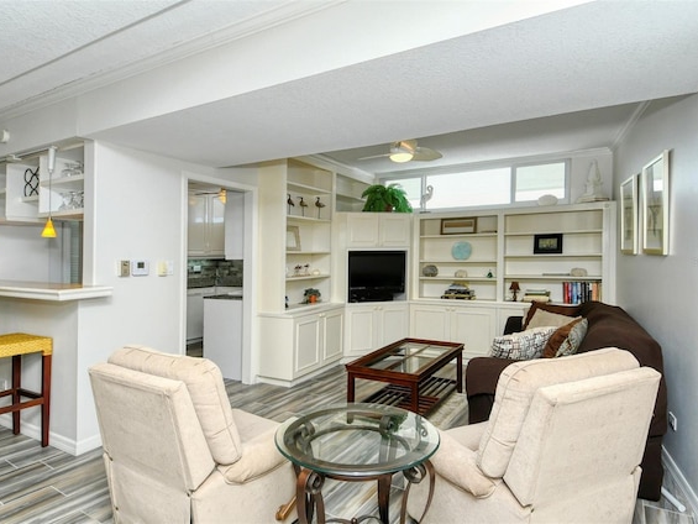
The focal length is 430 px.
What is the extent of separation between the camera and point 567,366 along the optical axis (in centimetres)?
175

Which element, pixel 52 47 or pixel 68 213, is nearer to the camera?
pixel 52 47

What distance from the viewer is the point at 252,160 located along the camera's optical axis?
11.8 feet

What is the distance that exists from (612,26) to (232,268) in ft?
18.7

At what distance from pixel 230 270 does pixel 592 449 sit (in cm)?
559

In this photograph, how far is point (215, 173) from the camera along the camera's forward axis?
13.1 feet

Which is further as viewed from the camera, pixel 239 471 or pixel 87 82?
pixel 87 82

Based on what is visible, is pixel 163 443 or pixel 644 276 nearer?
pixel 163 443

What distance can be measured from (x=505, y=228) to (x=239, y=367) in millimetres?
3599

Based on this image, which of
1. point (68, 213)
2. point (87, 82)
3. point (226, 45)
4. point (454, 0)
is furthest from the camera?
point (68, 213)

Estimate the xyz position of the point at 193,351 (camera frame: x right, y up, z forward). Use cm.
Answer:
(-211, -121, 578)

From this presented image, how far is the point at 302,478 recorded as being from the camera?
1.66 m

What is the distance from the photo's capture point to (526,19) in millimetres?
1519

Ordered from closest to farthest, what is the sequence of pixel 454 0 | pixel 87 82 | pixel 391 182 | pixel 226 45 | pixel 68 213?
pixel 454 0 < pixel 226 45 < pixel 87 82 < pixel 68 213 < pixel 391 182

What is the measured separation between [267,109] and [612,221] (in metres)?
4.03

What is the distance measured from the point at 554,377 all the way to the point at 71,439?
3136 millimetres

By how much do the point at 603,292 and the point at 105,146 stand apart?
4.97m

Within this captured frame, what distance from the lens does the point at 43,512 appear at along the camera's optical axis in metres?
2.25

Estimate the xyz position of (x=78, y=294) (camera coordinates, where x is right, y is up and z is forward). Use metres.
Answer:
(-1.77, -0.21, 2.78)

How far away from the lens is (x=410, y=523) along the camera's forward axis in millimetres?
2159

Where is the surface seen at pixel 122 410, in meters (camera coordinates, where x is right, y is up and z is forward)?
(-0.97, -0.64, 1.82)

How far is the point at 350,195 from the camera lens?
19.5 feet

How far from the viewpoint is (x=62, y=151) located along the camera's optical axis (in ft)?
10.9
